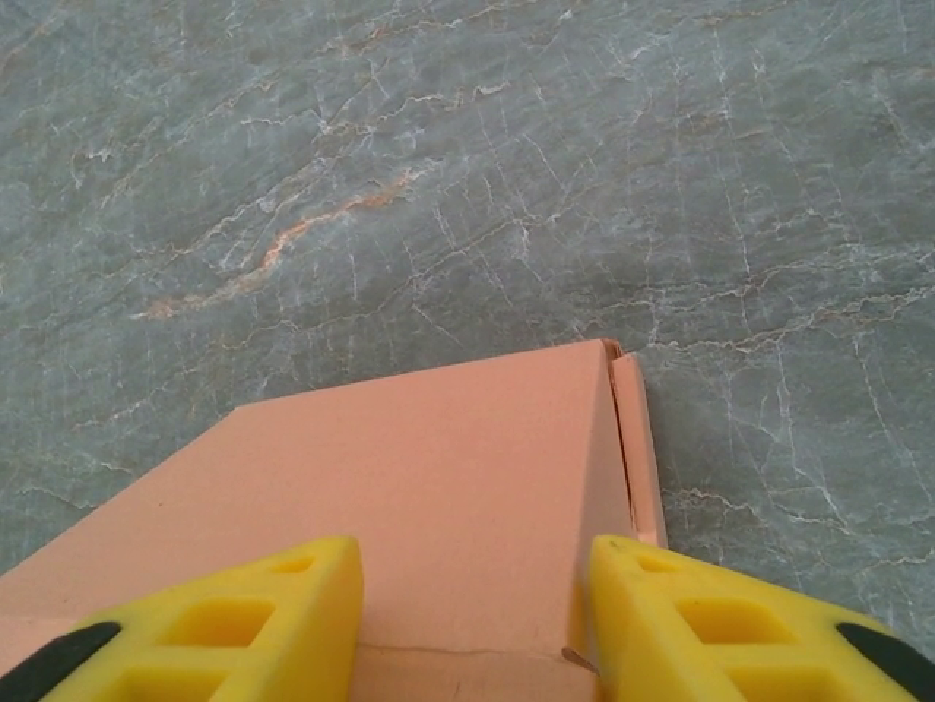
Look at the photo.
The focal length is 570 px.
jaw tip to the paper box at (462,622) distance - 0.4 inches
